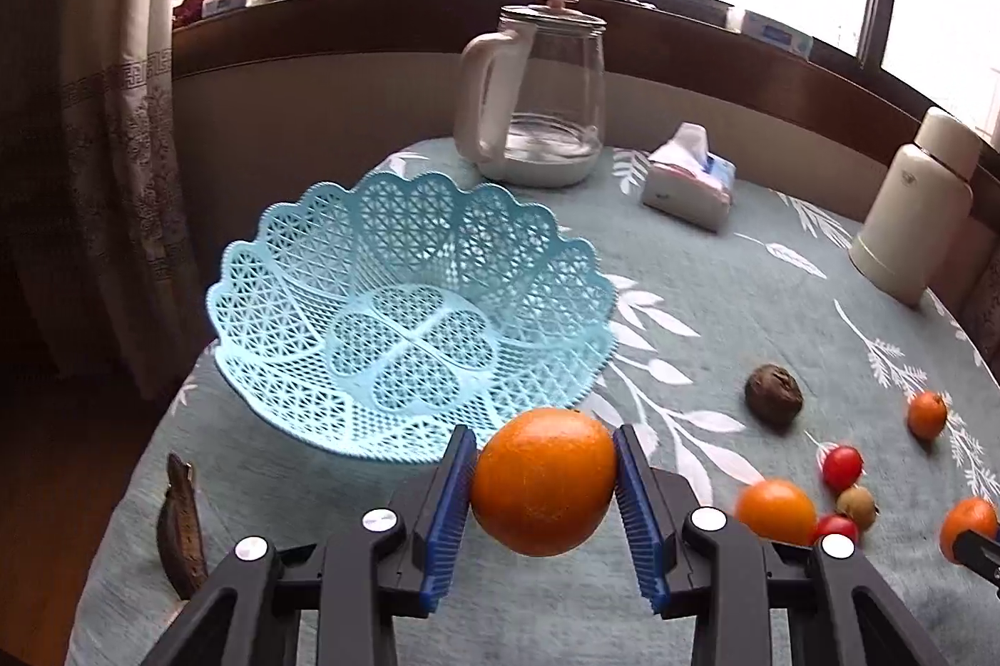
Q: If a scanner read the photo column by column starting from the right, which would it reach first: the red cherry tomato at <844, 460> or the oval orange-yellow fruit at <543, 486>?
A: The red cherry tomato
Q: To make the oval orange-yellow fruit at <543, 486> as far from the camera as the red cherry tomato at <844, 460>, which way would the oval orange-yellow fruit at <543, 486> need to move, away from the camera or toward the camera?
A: Away from the camera
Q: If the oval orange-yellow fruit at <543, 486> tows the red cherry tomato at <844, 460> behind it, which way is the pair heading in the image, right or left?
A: Left
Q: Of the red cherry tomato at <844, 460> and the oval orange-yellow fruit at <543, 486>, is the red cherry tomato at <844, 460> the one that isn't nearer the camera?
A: Yes
